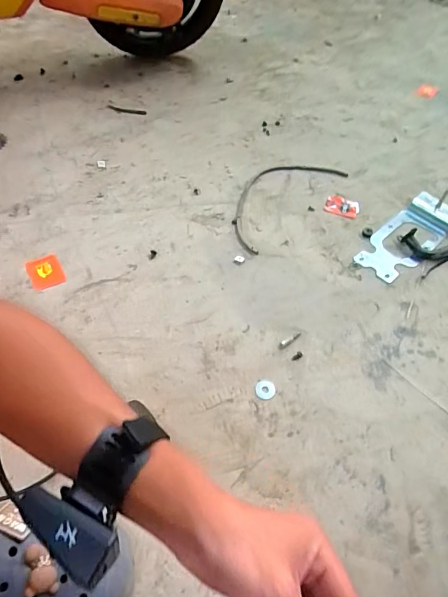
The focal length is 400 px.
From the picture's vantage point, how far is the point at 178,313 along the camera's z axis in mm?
638

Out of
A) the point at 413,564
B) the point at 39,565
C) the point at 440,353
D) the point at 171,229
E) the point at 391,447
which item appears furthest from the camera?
the point at 171,229

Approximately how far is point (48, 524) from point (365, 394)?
0.448m

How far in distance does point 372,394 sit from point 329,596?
35.7 centimetres

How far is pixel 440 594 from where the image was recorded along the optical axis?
437mm

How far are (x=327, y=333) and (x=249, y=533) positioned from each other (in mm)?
417

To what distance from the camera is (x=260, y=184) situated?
2.826ft

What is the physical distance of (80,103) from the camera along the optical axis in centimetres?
93.2

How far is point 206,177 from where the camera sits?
84.3cm

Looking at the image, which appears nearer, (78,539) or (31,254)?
(78,539)

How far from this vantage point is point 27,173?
79.8cm

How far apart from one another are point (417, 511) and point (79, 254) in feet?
2.021

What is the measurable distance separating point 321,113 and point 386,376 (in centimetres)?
75.0

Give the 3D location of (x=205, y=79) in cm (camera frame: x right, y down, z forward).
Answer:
(-5.1, -59.4, 109.0)

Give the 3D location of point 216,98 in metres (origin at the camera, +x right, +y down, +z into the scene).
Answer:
(-0.018, -0.519, 1.046)

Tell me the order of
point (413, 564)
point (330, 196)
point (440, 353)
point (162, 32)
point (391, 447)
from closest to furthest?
point (413, 564) → point (391, 447) → point (440, 353) → point (330, 196) → point (162, 32)

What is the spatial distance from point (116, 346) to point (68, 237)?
240mm

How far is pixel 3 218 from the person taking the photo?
2.386 feet

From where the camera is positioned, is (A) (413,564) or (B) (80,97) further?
(B) (80,97)

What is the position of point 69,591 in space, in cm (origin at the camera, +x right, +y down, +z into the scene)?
(-14.2, 27.1, 37.2)

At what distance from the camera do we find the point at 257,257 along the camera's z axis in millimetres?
726

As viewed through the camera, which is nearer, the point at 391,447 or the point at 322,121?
the point at 391,447

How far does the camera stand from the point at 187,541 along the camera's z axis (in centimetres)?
25.4
